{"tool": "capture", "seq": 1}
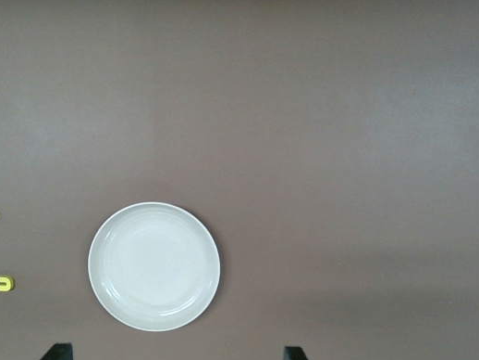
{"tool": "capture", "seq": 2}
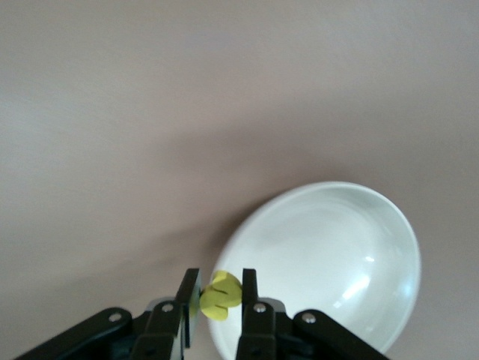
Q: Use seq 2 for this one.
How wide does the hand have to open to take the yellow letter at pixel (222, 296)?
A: 0.8 inches
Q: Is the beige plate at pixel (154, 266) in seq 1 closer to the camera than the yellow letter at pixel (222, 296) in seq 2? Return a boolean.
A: false
